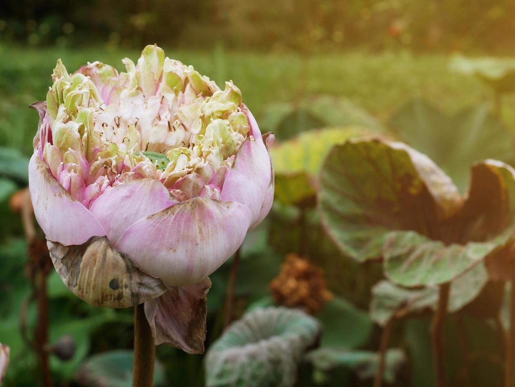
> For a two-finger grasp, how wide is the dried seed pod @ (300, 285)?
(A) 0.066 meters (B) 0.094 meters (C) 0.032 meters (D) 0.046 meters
(A)
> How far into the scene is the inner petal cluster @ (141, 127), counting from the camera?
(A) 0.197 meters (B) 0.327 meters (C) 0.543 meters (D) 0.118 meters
(C)
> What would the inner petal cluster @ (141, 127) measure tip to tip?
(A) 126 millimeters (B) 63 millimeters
(A)
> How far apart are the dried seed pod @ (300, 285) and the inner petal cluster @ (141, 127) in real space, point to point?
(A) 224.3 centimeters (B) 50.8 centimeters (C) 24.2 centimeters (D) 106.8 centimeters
(B)
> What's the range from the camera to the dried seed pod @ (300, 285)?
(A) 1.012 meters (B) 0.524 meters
(A)
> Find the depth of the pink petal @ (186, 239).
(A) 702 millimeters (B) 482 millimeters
(B)
